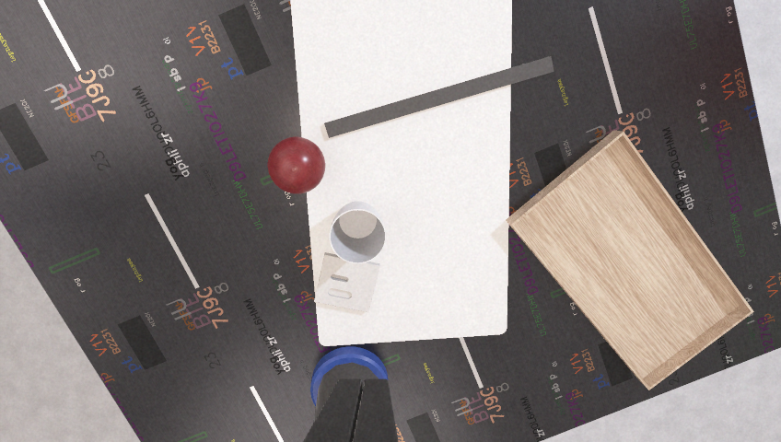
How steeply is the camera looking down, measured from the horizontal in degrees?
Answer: 76 degrees
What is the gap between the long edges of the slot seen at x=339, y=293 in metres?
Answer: 0.009 meters
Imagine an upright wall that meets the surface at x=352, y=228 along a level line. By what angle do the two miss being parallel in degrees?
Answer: 90 degrees
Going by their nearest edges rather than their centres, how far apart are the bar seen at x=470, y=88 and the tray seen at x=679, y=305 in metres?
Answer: 0.093 meters
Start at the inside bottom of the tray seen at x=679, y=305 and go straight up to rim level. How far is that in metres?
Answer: 0.018 meters
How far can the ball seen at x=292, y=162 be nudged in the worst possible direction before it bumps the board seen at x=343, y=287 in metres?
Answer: 0.076 meters
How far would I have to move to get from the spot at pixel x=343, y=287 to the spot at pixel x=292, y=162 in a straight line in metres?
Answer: 0.159 meters
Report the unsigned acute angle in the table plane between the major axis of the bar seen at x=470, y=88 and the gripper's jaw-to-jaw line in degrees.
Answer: 16 degrees
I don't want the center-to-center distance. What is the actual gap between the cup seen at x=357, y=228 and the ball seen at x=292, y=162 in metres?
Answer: 0.033 meters
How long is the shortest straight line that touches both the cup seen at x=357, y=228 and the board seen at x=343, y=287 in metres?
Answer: 0.023 meters
